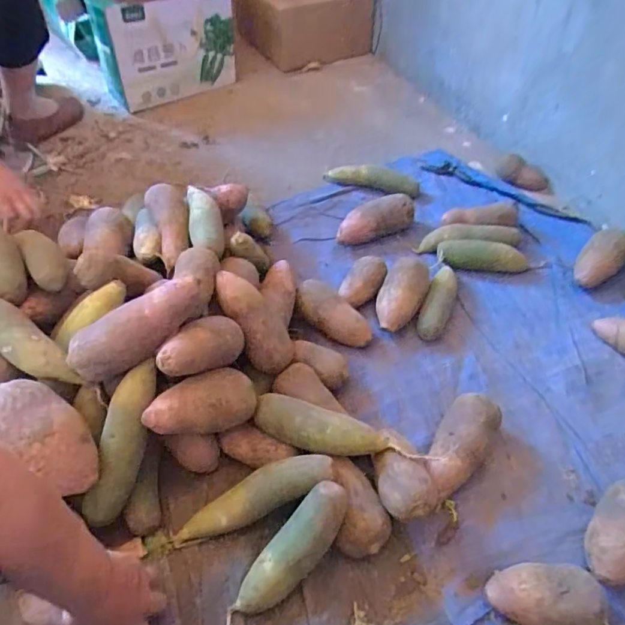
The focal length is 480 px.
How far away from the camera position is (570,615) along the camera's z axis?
53.6 centimetres

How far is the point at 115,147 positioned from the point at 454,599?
3.920ft

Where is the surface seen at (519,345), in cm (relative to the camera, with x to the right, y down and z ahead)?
(35.5, 5.7, 81.9)

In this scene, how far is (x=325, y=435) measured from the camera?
62.8 centimetres

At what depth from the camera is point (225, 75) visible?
137.0cm

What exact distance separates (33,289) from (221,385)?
0.971ft

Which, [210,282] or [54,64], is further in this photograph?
[54,64]

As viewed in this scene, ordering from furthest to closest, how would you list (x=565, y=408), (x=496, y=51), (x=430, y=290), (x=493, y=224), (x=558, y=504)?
(x=496, y=51) → (x=493, y=224) → (x=430, y=290) → (x=565, y=408) → (x=558, y=504)

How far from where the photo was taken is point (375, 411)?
2.491ft

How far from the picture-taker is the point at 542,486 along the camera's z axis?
687 millimetres

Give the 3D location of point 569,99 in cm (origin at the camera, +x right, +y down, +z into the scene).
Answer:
(54.0, -44.8, 100.6)

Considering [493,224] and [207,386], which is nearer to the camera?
[207,386]

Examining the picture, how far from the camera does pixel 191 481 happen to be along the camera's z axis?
0.672m

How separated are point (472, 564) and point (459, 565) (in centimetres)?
1.8

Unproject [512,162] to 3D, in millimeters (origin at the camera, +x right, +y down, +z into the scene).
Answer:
(465, -349, 1112)

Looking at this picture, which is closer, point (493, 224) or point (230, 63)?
point (493, 224)

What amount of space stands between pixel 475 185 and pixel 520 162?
0.115 metres

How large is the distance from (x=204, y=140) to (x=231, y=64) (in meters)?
0.277

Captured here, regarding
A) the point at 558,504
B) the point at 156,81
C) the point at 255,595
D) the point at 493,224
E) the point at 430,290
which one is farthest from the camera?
the point at 156,81

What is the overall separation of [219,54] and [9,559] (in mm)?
1274

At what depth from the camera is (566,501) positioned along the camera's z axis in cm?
66.9

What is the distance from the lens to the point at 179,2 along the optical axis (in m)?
1.094

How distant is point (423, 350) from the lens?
82.9cm
